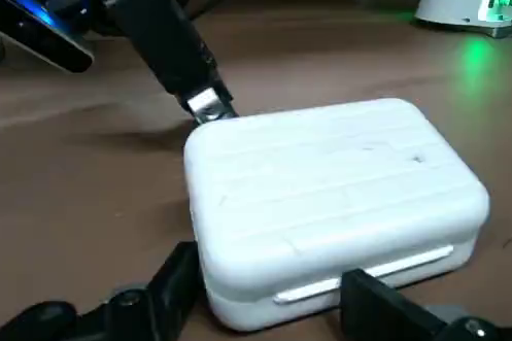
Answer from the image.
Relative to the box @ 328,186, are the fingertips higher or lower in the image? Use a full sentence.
In the image, the fingertips appear lower than the box @ 328,186.
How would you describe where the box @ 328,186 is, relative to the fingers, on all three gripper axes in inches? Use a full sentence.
Expressed in the hand's own frame, the displacement to the box @ 328,186 is 0.7 inches to the right, 1.3 inches up and 0.5 inches back.
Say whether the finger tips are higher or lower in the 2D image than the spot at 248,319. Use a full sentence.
In the 2D image, the finger tips appear higher than the spot at 248,319.
